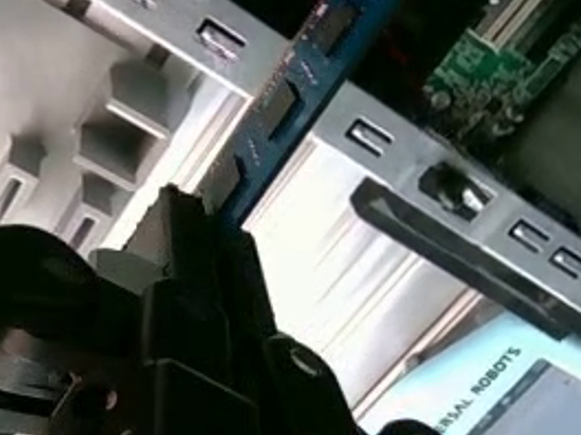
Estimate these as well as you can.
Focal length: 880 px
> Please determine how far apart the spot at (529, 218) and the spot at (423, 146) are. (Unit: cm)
I get 3.7 cm.
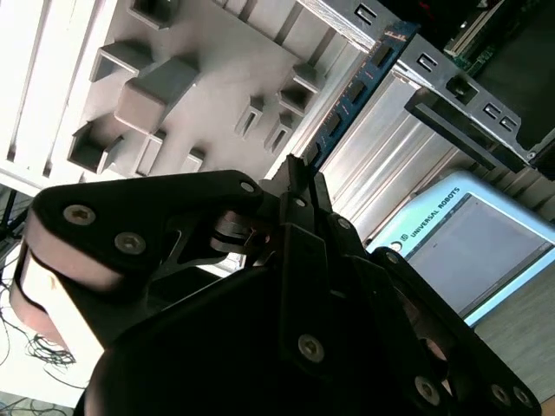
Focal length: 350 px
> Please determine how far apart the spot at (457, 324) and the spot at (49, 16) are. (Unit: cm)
I get 40.6 cm.
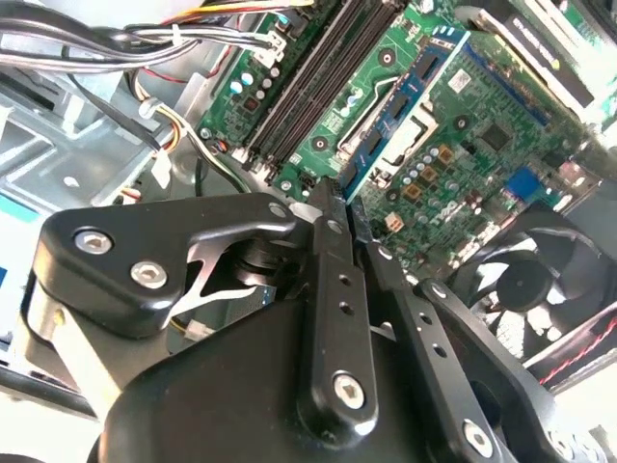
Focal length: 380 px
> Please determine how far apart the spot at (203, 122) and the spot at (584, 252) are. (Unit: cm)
I get 26.0 cm.
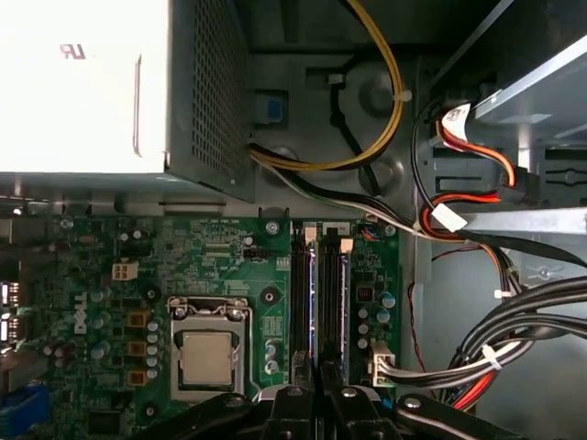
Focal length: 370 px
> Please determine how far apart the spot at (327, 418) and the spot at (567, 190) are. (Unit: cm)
I get 21.5 cm.
